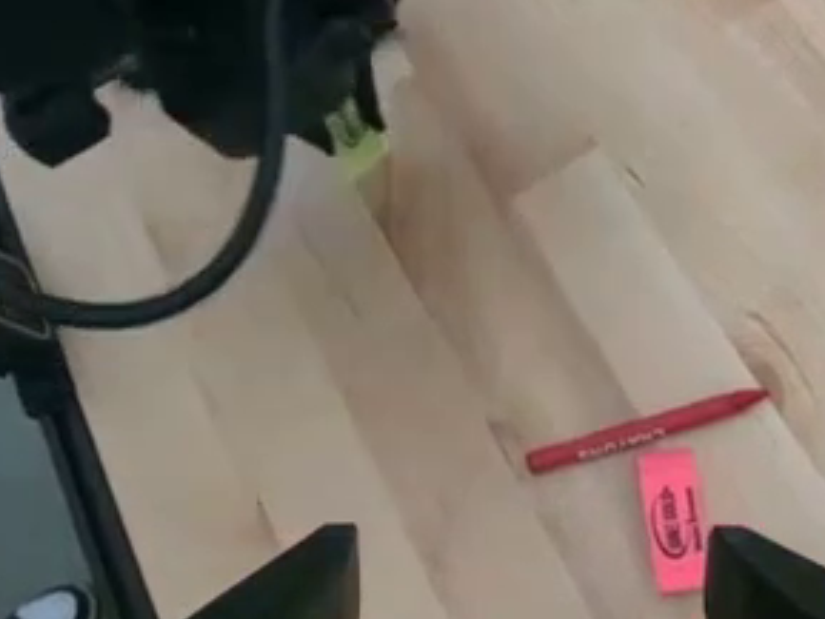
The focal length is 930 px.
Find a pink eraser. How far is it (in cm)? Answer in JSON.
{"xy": [669, 466], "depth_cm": 32.5}
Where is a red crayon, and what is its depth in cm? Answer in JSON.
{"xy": [712, 409], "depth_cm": 32.8}
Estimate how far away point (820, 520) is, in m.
0.312
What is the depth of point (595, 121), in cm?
37.5
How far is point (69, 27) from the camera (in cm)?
20.8
